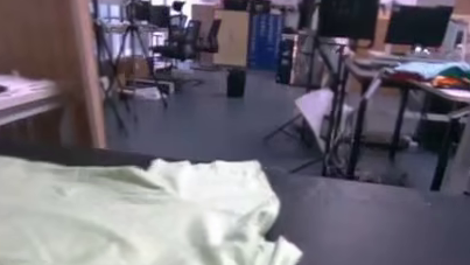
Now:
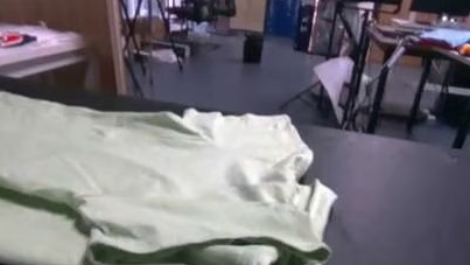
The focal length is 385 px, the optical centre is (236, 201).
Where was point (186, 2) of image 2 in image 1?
[169, 41]
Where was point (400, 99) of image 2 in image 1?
[381, 127]
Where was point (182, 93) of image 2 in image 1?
[165, 131]
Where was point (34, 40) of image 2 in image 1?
[5, 90]
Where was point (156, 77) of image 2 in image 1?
[141, 115]
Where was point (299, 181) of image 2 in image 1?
[265, 236]
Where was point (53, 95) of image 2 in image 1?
[15, 151]
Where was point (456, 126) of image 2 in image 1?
[437, 153]
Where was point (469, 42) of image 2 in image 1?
[441, 74]
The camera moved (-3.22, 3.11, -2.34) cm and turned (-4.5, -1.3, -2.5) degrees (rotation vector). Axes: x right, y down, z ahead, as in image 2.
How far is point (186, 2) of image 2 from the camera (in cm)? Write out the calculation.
Same point in image 1: (169, 41)
Lens distortion: small
Without the rotation = (169, 41) rotated by (4.5, 1.3, 2.5) degrees = (184, 2)
Parallax in x = 184 - 186 = -2 px, too small to triangulate
Estimated depth ~ 564.4 cm
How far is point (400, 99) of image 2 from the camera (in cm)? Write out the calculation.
Same point in image 1: (381, 127)
Lens distortion: small
Without the rotation = (381, 127) rotated by (4.5, 1.3, 2.5) degrees = (398, 101)
Parallax in x = 398 - 400 = -2 px, too small to triangulate
Estimated depth ~ 358.3 cm
